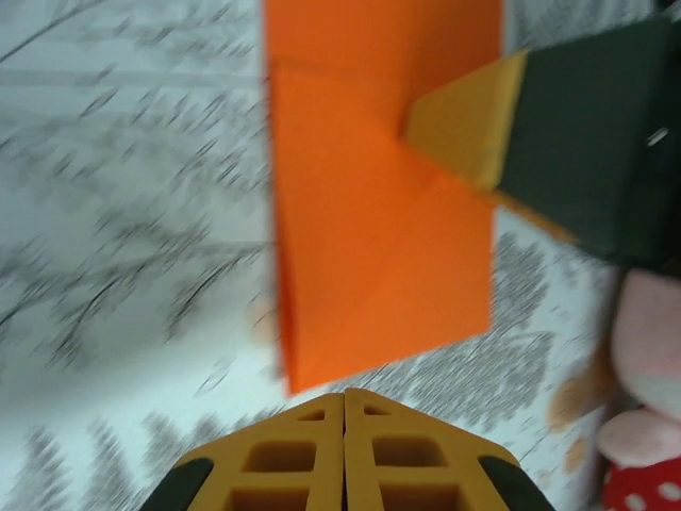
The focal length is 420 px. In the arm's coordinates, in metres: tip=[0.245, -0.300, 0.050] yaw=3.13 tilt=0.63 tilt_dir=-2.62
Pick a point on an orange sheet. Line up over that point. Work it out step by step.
Orange sheet: pixel (386, 247)
Where the gripper would land: (272, 354)
Gap right in the picture ≈ 0.043 m
Gap up in the picture ≈ 0.030 m
Picture right, in the arm's axes = (cos(yaw), sin(yaw)) = (cos(3.13), sin(3.13)) = (-1.000, 0.012)
Picture up, in the arm's axes = (-sin(yaw), cos(yaw)) = (-0.012, -1.000)
Move = gap right · picture right + gap up · picture up = 0.043 · (-1.000, 0.012) + 0.030 · (-0.012, -1.000) = (-0.043, -0.029) m
New position = tip + move = (0.245, -0.300) + (-0.043, -0.029) = (0.202, -0.329) m
Length of the move = √((-0.043)² + (-0.029)²) = 0.052 m
Lined up before moving (within 0.02 m)? 0.052 ≥ 0.02, so no
